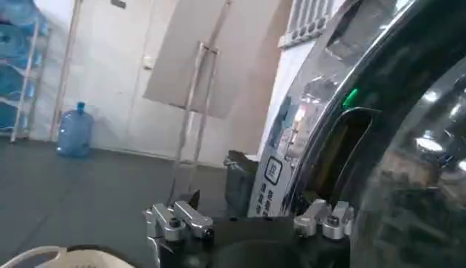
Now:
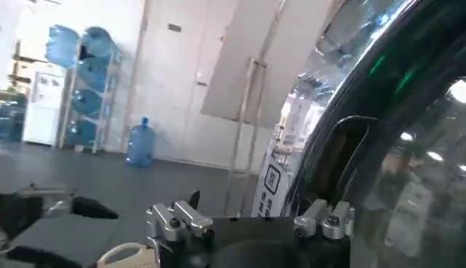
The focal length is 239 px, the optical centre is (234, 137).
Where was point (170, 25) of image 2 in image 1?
[112, 0]
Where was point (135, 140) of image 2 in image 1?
[67, 127]
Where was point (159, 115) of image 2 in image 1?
[99, 100]
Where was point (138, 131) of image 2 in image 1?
[72, 117]
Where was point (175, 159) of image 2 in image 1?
[118, 148]
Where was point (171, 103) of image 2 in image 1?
[113, 88]
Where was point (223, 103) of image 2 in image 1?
[170, 89]
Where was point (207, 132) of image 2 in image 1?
[154, 120]
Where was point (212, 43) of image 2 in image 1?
[160, 25]
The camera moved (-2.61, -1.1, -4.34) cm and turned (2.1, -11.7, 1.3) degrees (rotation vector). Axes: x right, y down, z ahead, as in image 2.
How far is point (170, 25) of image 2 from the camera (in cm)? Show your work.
In image 1: (112, 0)
Lens distortion: small
With the camera's turn undone = (112, 0) rotated by (-2.1, 11.7, -1.3) degrees = (167, 23)
Shift in x = 167 - 170 = -3 px, too small to triangulate
Depth ≈ 292.0 cm
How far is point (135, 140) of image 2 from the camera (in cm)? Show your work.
In image 1: (67, 127)
Lens distortion: small
With the camera's turn undone = (67, 127) rotated by (-2.1, 11.7, -1.3) degrees = (131, 139)
Shift in x = 131 - 135 = -4 px, too small to triangulate
Depth ≈ 254.6 cm
